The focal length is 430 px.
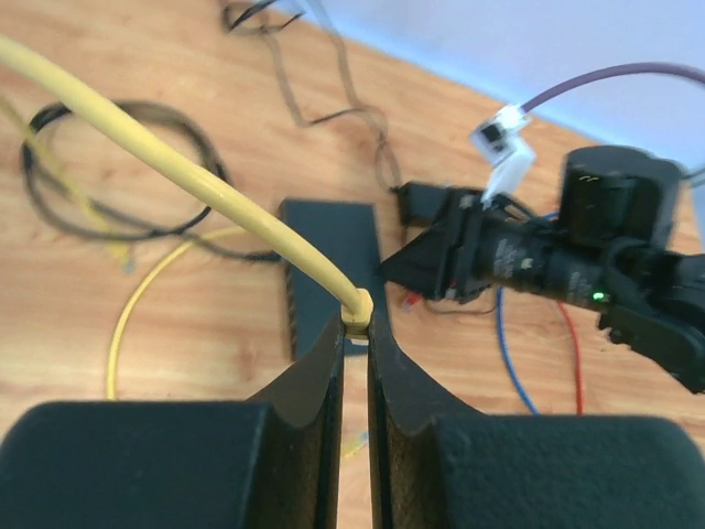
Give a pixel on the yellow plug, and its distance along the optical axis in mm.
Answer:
(358, 311), 131 mm

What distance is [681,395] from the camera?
626 mm

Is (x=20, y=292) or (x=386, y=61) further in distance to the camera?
(x=386, y=61)

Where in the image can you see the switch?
(332, 244)

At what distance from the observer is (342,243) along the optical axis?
0.432 metres

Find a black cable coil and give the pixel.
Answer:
(109, 166)

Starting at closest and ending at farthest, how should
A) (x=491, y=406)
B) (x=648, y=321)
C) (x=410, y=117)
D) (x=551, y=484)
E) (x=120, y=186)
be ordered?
(x=551, y=484) < (x=648, y=321) < (x=120, y=186) < (x=491, y=406) < (x=410, y=117)

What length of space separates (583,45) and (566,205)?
39.0cm

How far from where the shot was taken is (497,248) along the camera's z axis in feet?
1.127

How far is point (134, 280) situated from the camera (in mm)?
365

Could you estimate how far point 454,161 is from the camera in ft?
1.854

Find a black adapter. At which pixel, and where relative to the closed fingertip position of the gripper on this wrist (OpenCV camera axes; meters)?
(418, 202), offset (0.066, -0.093, 0.331)

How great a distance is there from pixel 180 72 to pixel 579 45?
0.495 m

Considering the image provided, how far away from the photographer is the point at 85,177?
1.220 ft

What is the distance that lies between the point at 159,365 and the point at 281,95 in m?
0.312

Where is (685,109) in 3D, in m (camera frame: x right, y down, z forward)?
(0.510, -0.247, 0.665)

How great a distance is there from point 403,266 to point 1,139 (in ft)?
1.175

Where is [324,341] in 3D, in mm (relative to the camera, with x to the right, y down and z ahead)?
(-10, 20, 116)

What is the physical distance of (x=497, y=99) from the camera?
0.639 m

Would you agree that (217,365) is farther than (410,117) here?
No

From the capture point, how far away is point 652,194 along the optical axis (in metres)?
0.260
